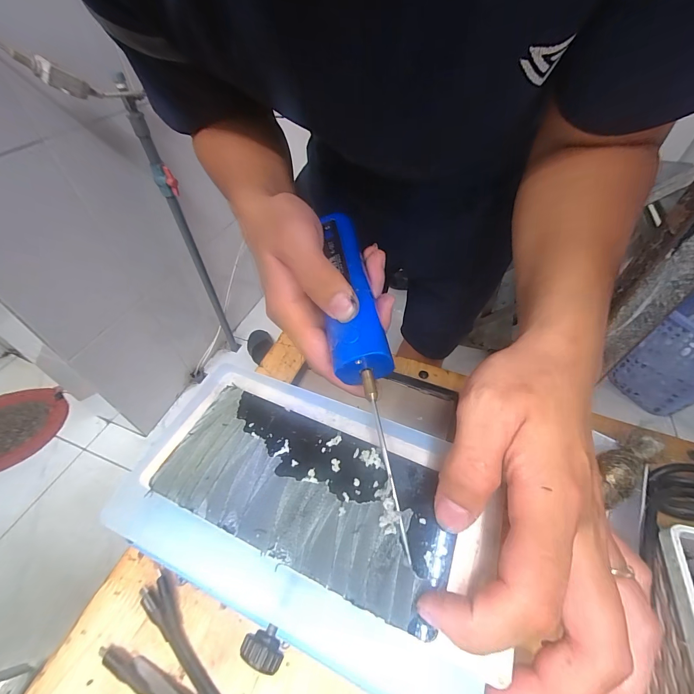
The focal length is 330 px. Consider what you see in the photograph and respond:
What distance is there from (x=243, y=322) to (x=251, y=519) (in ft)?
4.080

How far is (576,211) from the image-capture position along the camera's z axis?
24.1 centimetres

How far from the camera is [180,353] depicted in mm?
1093

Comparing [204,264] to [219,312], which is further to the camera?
[219,312]

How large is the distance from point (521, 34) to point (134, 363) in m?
1.064

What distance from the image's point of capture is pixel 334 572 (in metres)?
0.147

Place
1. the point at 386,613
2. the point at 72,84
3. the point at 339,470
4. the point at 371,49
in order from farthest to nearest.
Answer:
the point at 72,84, the point at 371,49, the point at 339,470, the point at 386,613

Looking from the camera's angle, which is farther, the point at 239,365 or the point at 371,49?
the point at 239,365

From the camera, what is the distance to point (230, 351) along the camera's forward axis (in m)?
1.276

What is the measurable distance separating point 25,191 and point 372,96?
615 mm

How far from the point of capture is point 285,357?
40.0cm

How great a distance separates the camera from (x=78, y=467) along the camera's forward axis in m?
0.967

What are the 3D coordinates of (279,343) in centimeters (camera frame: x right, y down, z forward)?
(-8.5, -0.4, 41.3)

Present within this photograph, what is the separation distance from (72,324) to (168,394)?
0.423 metres

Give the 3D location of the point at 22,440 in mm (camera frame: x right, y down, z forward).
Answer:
(-971, 281, 986)

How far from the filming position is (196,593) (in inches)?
9.85

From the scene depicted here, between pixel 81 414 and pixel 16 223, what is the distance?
27.80 inches

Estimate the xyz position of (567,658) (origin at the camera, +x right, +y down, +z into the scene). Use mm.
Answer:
(83, 118, 124)

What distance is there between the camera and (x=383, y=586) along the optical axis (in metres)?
0.144

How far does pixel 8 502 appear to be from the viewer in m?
0.888

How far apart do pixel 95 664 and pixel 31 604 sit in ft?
2.786

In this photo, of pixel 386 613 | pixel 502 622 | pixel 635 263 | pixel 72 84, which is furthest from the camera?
pixel 72 84
